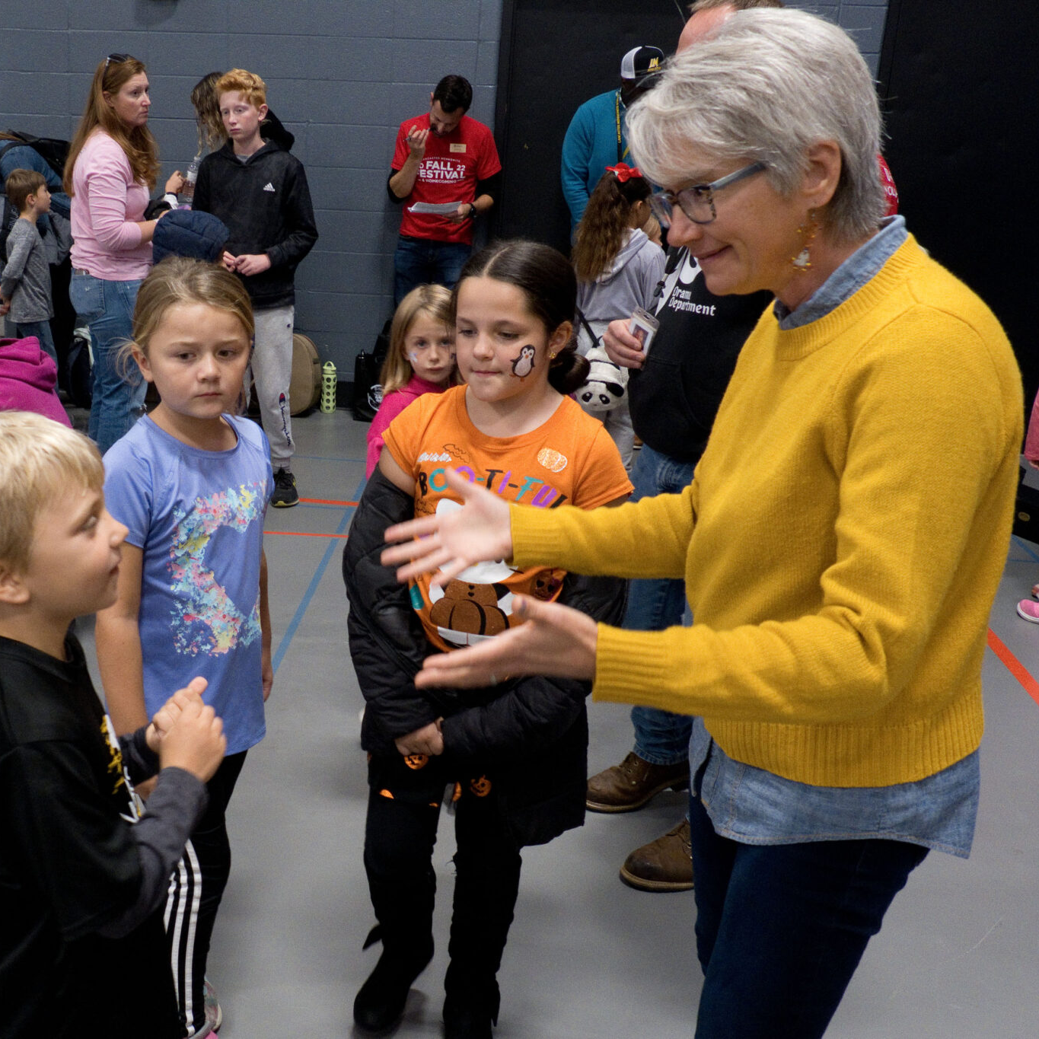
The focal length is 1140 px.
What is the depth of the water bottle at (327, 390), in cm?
740.6
